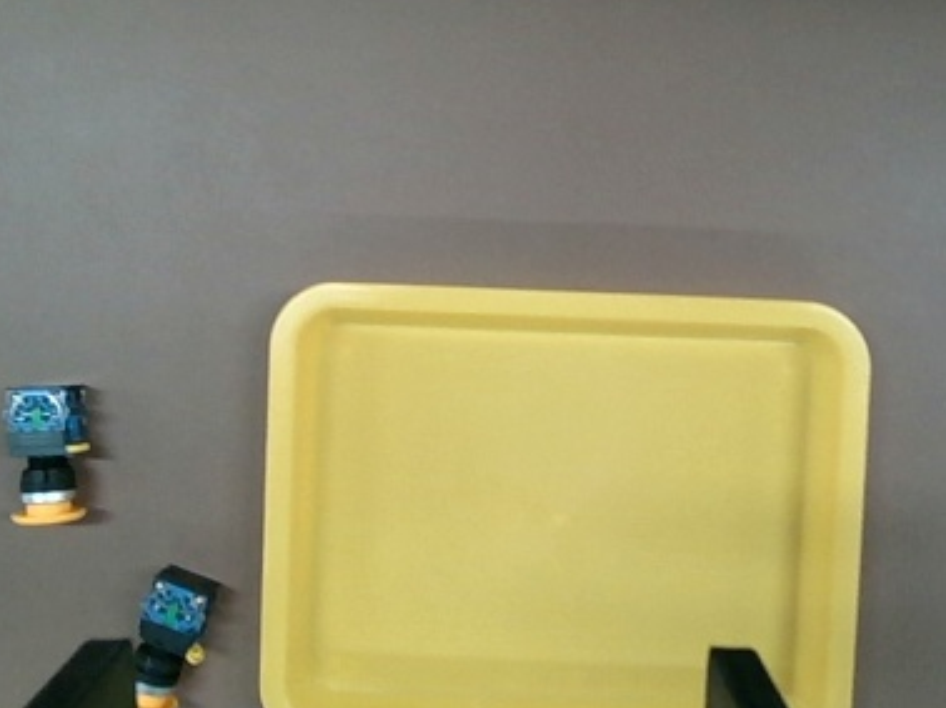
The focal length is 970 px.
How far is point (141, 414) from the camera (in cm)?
57.1
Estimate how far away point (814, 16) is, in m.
0.560
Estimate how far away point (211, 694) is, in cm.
57.4
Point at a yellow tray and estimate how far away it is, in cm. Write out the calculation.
Location: (544, 499)
Opposite edges: (266, 515), (859, 538)
Apparent span = sqrt((859 - 266)^2 + (538 - 515)^2) = 593 px
Physical span ≈ 33.3 cm
Depth = focal length * physical span / apparent span = 970 * 33.3 / 593 = 54.5 cm
